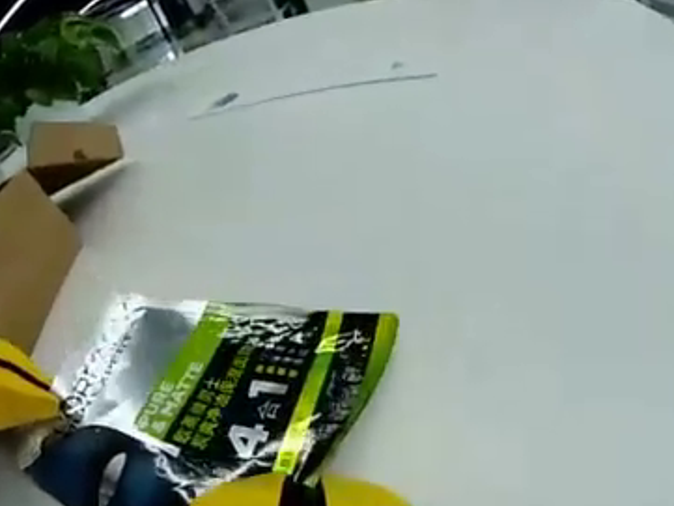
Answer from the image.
3D dist pixel x=350, y=495 to pixel x=53, y=417: 16 centimetres.
pixel x=409, y=350 vs pixel x=350, y=495 farther: Pixel x=409, y=350.
pixel x=53, y=417 z-depth: 14 centimetres.
pixel x=499, y=196/pixel x=570, y=447 farther from lens: Pixel x=499, y=196.
